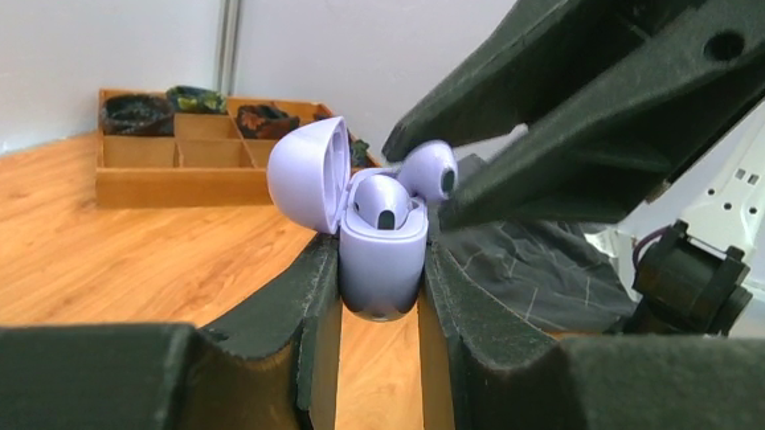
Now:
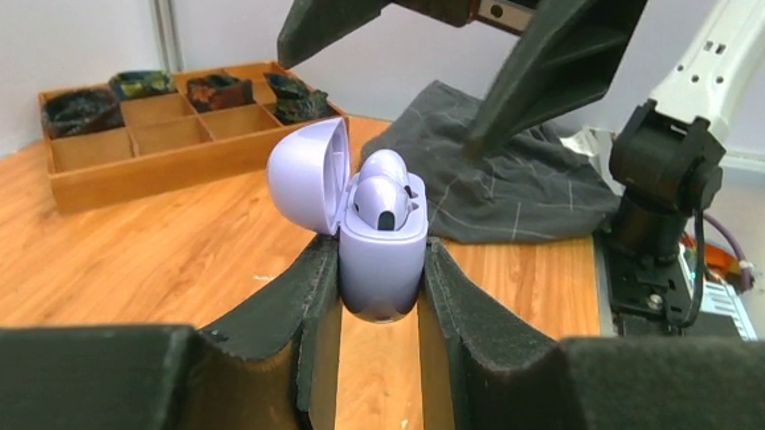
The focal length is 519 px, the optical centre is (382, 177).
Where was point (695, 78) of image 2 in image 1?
[728, 206]
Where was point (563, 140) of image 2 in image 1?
[587, 236]
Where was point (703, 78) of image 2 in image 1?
[736, 207]
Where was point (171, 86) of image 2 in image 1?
[222, 108]
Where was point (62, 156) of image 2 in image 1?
[111, 153]
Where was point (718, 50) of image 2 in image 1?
[750, 180]
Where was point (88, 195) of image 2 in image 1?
[126, 193]
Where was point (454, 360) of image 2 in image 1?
on the gripper
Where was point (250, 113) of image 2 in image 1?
hidden
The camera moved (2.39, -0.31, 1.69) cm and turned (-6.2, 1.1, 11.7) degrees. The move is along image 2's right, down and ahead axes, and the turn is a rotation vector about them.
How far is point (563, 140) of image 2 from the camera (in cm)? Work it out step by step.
Match in image 1: (587, 236)
Lens distortion: small
Corrected for the turn = (587, 236) rotated by (6.2, -1.1, -11.7) degrees = (577, 138)
Parallax in x = 577 - 563 = 14 px
Pixels from centre = 577 - 382 = 195 px
Depth = (focal length * move right - pixels from centre * move ahead) / parallax = (519 * 2.39 - 195 * 1.69) / 14 = (1240.41 - 329.55) / 14 = 910.86 / 14 = 65.1 cm
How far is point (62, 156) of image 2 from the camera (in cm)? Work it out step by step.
Match in image 1: (111, 153)
Lens distortion: small
Corrected for the turn = (111, 153) rotated by (6.2, -1.1, -11.7) degrees = (92, 154)
Parallax in x = 92 - 62 = 30 px
Pixels from centre = 92 - 382 = -290 px
Depth = (focal length * move right - pixels from centre * move ahead) / parallax = (519 * 2.39 - (-290) * 1.69) / 30 = (1240.41 - (-490.1)) / 30 = 1730.51 / 30 = 57.7 cm
